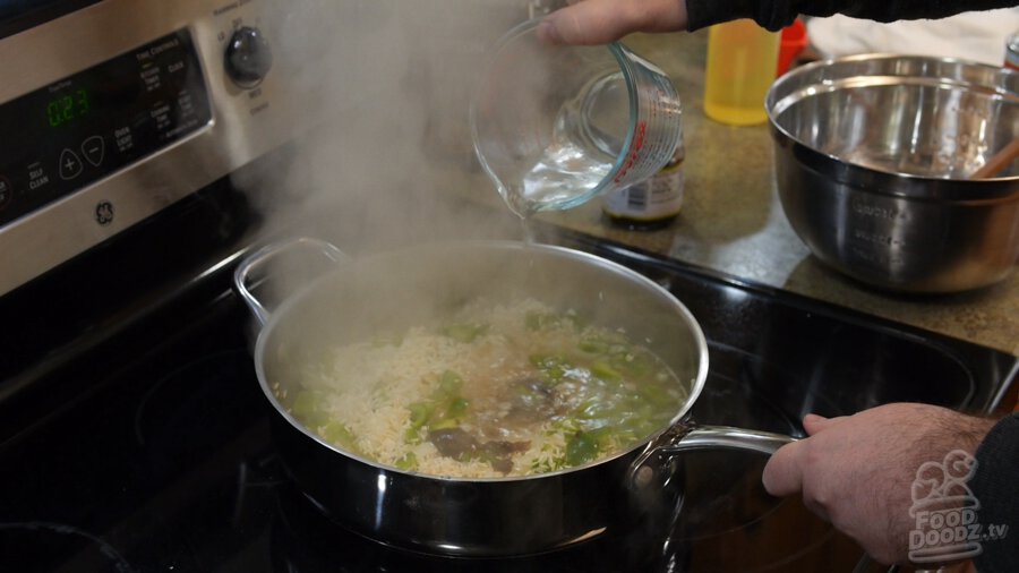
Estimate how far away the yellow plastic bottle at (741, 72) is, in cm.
155.8
